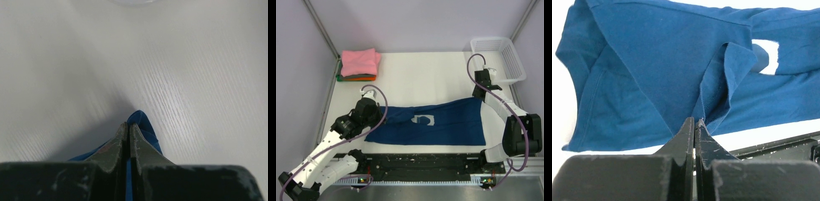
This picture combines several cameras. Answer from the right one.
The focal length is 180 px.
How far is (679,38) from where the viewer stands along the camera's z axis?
10.28 inches

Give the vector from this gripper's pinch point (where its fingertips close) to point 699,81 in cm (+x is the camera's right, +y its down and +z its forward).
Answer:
(1.2, -4.6, 10.0)

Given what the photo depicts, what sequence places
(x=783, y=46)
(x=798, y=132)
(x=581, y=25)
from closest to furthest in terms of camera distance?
(x=581, y=25) < (x=783, y=46) < (x=798, y=132)

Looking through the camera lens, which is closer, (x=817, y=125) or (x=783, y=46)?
(x=783, y=46)

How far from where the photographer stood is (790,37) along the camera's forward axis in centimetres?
35.5

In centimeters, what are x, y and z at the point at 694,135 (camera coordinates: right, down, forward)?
(0.6, 2.1, 10.9)

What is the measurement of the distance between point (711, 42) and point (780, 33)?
0.552ft

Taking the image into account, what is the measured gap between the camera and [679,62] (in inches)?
10.03

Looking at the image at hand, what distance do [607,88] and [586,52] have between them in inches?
2.14

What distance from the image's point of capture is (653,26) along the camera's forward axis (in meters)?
0.25

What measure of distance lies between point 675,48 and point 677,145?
194mm

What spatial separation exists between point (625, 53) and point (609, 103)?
75mm

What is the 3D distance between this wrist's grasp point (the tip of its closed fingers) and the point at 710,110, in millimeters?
84

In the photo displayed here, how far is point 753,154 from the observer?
1.248 feet

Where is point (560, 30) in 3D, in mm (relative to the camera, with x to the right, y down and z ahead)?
(-160, -89, 236)

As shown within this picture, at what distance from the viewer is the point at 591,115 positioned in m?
0.26

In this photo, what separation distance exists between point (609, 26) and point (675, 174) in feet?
0.81

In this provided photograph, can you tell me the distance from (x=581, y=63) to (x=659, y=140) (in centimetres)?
15.8

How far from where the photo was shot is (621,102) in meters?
0.27

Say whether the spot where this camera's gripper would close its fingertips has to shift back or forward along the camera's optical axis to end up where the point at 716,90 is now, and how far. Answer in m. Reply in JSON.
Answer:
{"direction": "forward", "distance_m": 0.083}

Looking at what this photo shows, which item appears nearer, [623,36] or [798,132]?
[623,36]

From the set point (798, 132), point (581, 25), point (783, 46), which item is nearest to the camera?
point (581, 25)

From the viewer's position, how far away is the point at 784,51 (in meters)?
0.36

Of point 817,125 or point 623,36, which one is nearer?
point 623,36

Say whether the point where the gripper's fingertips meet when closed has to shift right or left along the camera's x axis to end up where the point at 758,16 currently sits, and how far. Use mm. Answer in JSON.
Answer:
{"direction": "right", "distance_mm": 119}

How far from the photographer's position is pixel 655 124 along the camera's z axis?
0.957 feet

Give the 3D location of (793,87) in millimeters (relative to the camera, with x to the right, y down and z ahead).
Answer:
(230, -27, 374)
